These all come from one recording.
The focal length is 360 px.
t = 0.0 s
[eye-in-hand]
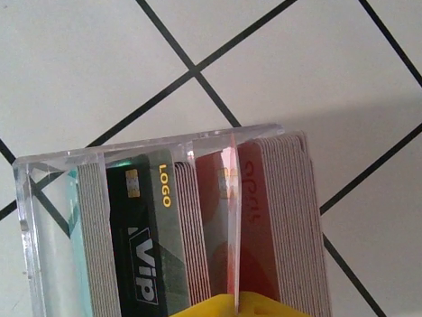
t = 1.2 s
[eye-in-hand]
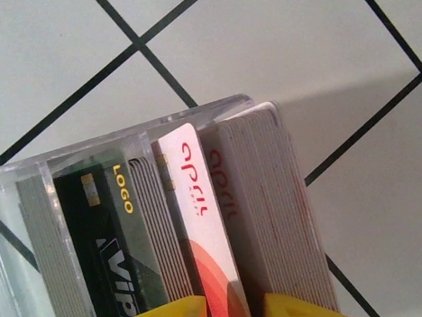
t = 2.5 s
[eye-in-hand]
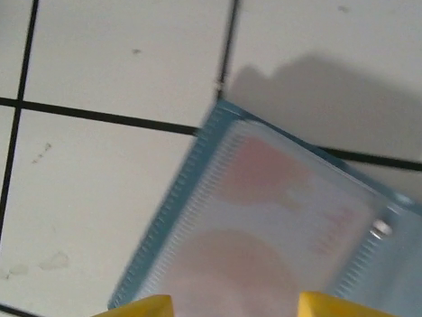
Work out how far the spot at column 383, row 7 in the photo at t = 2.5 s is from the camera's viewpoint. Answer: Estimated at 13.8 cm.
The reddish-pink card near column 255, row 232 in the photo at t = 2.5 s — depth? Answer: It's about 13.8 cm away.
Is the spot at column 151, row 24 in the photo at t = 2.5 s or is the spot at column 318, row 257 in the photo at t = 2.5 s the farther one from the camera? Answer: The spot at column 151, row 24 in the photo at t = 2.5 s is more distant.
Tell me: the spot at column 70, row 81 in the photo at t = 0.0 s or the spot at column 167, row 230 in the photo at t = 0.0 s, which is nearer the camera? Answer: The spot at column 167, row 230 in the photo at t = 0.0 s is closer.
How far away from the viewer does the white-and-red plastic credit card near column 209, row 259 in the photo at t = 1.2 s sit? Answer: Maybe 9.4 cm.
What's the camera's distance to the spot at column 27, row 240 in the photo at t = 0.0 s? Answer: Somewhere near 17.7 cm.
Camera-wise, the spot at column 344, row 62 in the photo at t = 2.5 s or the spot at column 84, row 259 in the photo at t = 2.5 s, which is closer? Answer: The spot at column 344, row 62 in the photo at t = 2.5 s is the nearer one.
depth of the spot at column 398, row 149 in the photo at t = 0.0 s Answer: About 19.4 cm.
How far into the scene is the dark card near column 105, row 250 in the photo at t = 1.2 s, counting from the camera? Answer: Roughly 11.9 cm from the viewpoint.
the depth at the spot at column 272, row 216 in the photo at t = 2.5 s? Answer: The depth is 13.6 cm.
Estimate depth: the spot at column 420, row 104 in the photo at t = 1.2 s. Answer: About 17.6 cm from the camera.
